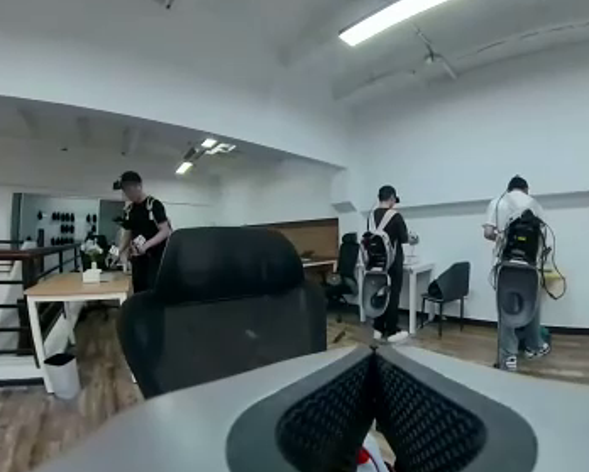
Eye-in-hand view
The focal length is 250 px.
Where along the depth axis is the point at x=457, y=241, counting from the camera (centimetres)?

252.3 centimetres

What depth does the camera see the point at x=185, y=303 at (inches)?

22.8 inches

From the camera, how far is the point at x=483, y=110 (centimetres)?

208.1 centimetres

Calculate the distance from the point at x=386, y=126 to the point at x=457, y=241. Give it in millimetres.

1829 millimetres

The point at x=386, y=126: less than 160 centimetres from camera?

no

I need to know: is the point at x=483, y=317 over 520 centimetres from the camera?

no

